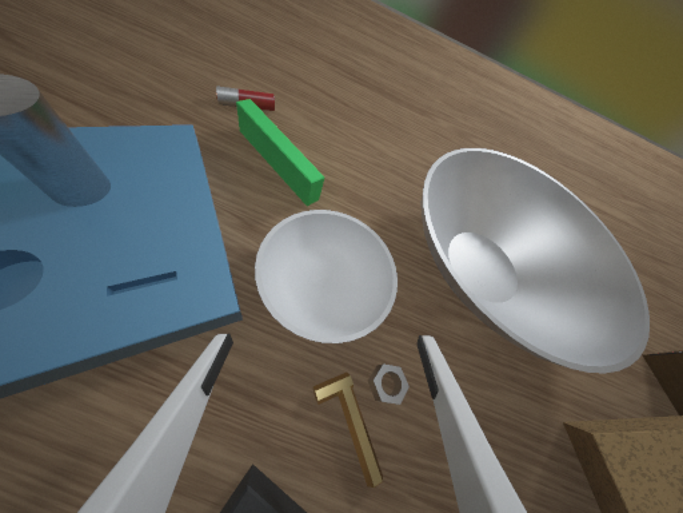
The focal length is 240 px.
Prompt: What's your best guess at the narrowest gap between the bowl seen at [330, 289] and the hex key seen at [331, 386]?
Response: 21 millimeters

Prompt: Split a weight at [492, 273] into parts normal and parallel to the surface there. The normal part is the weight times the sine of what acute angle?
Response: 90 degrees

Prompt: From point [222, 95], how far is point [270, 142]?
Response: 82 millimeters

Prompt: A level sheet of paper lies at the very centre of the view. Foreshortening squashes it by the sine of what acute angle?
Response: 58 degrees

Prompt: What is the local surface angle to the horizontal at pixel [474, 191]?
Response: 41 degrees

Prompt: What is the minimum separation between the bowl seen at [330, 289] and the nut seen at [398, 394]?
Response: 23 millimeters

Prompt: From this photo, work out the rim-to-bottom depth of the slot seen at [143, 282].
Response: 7 millimeters

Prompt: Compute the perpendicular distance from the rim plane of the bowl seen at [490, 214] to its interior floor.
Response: 49 millimeters

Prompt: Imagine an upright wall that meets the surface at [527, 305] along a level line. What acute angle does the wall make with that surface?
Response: 56 degrees

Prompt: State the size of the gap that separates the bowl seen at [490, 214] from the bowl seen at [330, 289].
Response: 24 millimeters

